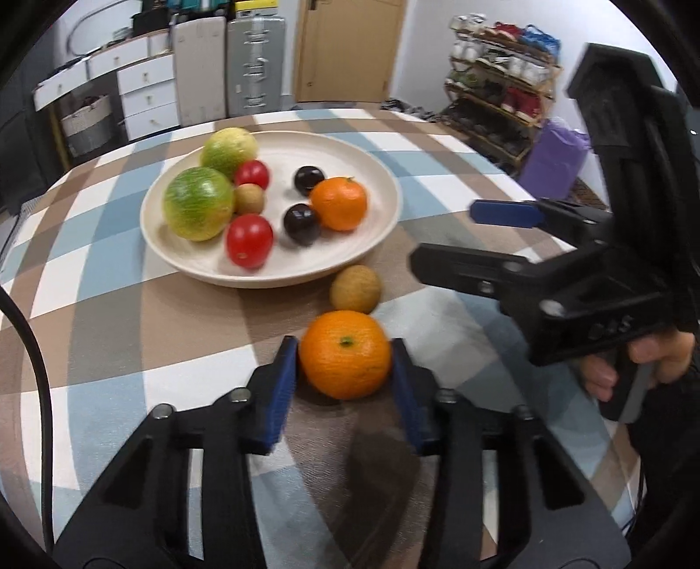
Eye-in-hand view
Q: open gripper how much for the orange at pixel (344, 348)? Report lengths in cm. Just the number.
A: 4
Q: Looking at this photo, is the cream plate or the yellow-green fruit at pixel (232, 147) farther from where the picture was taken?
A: cream plate
